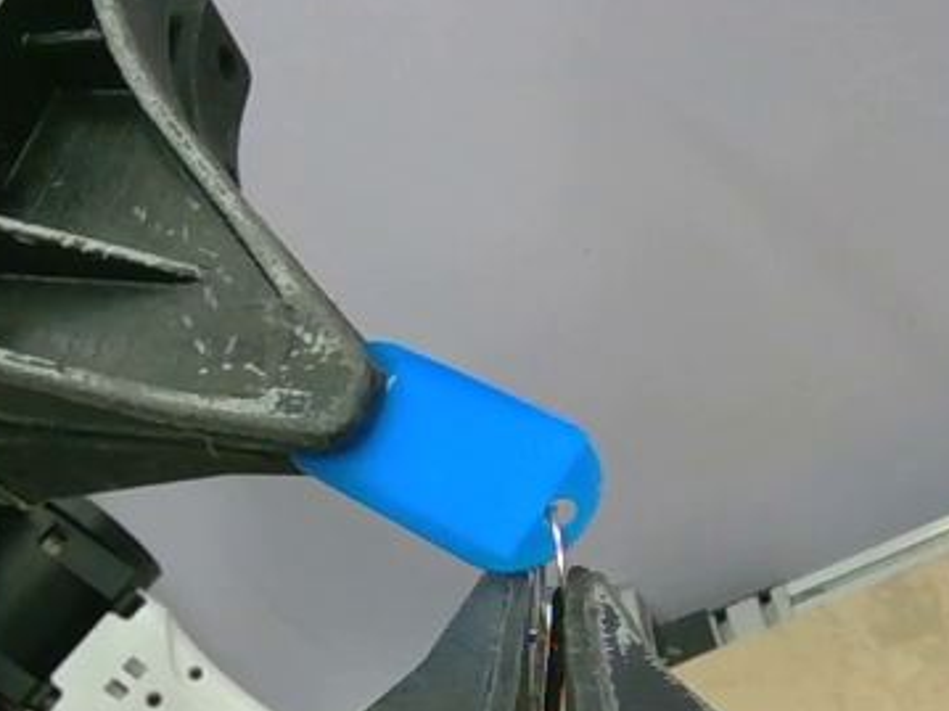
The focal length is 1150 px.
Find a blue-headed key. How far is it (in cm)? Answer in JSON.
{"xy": [463, 463], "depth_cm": 14.7}
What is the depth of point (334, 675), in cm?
81.3
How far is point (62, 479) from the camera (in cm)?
18.9
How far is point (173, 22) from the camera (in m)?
0.21
